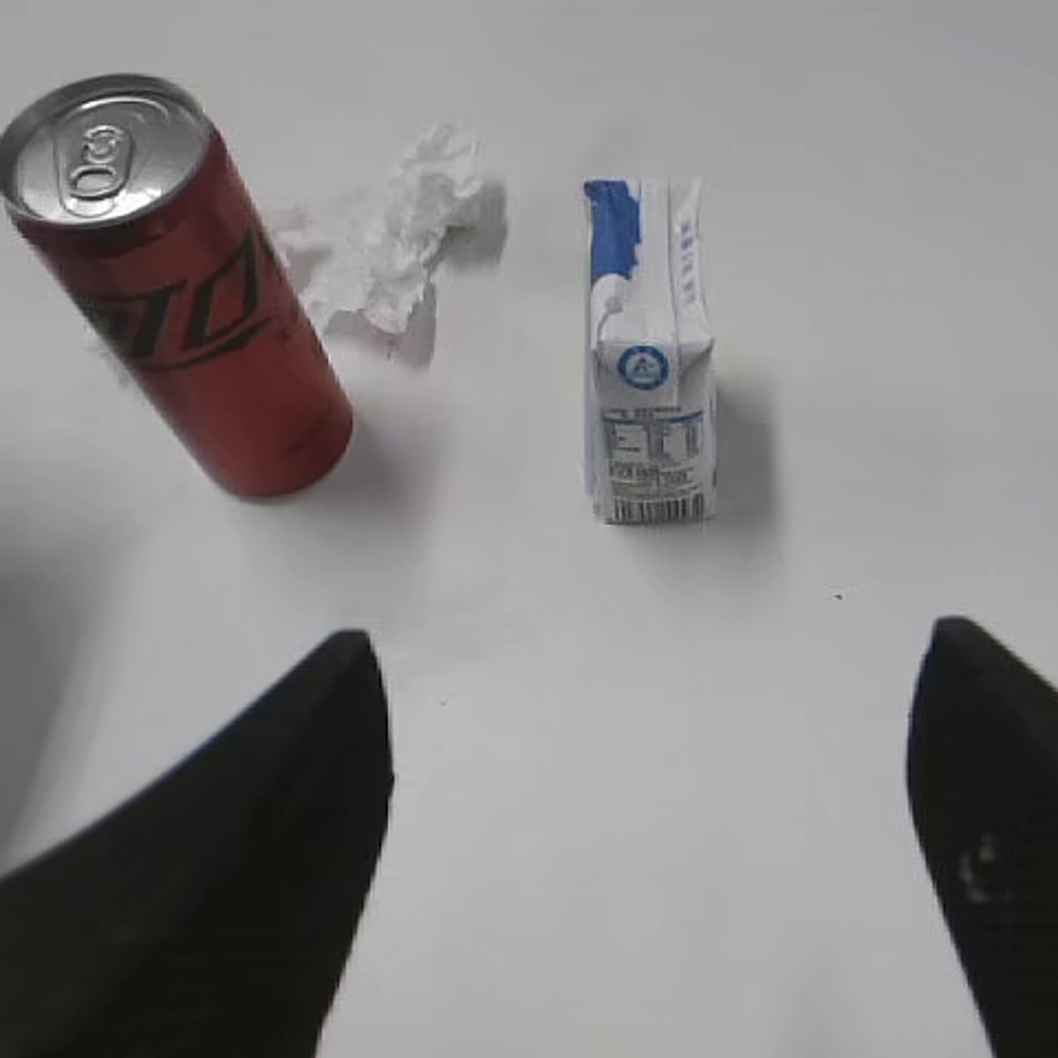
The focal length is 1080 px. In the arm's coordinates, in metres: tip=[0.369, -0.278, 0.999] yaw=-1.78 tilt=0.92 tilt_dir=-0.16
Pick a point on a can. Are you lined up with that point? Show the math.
Can: at (122, 188)
Going straight down, the gripper lands at: (696, 932)
Offset right in the picture ≈ -0.134 m
Offset up in the picture ≈ 0.161 m
Picture right, in the arm's axes = (cos(yaw), sin(yaw)) = (cos(-1.78), sin(-1.78)) = (-0.208, -0.978)
Picture up, in the arm's axes = (-sin(yaw), cos(yaw)) = (0.978, -0.208)
Move = offset right · picture right + offset up · picture up = -0.134 · (-0.208, -0.978) + 0.161 · (0.978, -0.208) = (0.185, 0.098) m
Goal = tip + move = (0.369, -0.278) + (0.185, 0.098) = (0.554, -0.180) m
Distance to move = √(0.185² + 0.098²) = 0.209 m
Lined up (within 0.02 m)? 0.209 ≥ 0.02, so no
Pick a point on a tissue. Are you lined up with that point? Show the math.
Tissue: at (358, 252)
Going straight down, the gripper lands at: (696, 932)
Offset right in the picture ≈ -0.126 m
Offset up in the picture ≈ 0.250 m
Picture right, in the arm's axes = (cos(yaw), sin(yaw)) = (cos(-1.78), sin(-1.78)) = (-0.208, -0.978)
Picture up, in the arm's axes = (-sin(yaw), cos(yaw)) = (0.978, -0.208)
Move = offset right · picture right + offset up · picture up = -0.126 · (-0.208, -0.978) + 0.250 · (0.978, -0.208) = (0.271, 0.071) m
Goal = tip + move = (0.369, -0.278) + (0.271, 0.071) = (0.640, -0.207) m
Distance to move = √(0.271² + 0.071²) = 0.280 m
Lined up (within 0.02 m)? 0.280 ≥ 0.02, so no
